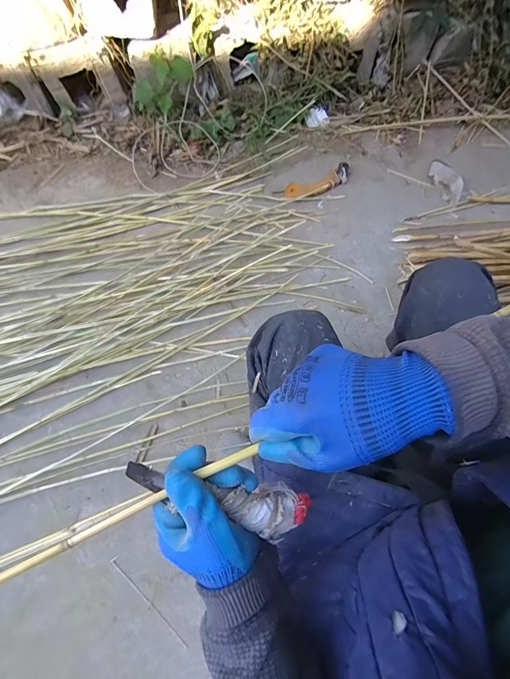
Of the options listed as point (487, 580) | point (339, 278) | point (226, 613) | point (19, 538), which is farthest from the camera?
point (339, 278)

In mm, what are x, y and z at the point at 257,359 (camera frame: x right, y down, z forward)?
(4, 30, 539)

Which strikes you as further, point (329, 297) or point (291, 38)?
point (291, 38)

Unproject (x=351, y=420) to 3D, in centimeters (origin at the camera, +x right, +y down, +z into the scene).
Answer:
(6.3, 5.3, 22.9)

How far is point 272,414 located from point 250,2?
4.321 ft

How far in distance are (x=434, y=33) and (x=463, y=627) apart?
5.030 ft

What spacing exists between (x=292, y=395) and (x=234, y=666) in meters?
0.230

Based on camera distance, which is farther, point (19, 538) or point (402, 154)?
point (402, 154)

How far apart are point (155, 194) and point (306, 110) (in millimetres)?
559

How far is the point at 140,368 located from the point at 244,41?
1025 millimetres

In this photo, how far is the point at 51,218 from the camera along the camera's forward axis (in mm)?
1028

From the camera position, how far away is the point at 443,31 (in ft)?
3.672

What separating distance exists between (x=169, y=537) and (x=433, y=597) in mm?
195

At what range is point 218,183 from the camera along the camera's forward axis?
1102 millimetres

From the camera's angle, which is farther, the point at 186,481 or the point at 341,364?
the point at 186,481

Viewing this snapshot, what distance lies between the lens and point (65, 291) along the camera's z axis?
948mm

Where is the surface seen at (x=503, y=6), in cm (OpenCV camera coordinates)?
(75.7, -101.5, 107.2)

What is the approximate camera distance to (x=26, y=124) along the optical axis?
111.0 cm

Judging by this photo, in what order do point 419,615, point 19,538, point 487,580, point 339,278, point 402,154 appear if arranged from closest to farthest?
point 419,615 < point 487,580 < point 19,538 < point 339,278 < point 402,154

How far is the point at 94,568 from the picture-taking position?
744 mm

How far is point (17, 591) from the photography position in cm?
72.2

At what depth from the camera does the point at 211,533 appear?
27.7 centimetres

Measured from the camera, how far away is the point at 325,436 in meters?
0.236
